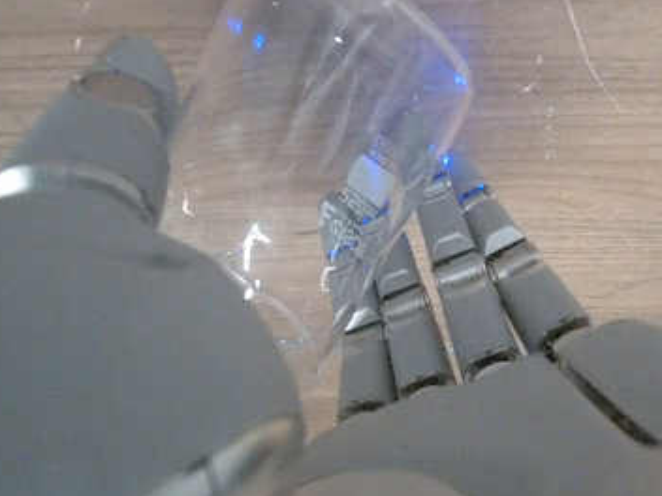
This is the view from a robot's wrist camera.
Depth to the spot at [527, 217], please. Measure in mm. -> 228 mm
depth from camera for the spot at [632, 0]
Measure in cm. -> 14.7 cm
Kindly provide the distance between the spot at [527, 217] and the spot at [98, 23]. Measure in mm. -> 217 mm
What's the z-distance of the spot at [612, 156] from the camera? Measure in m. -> 0.191 m
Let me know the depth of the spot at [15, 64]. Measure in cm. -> 22.5 cm
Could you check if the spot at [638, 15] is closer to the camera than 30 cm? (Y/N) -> Y
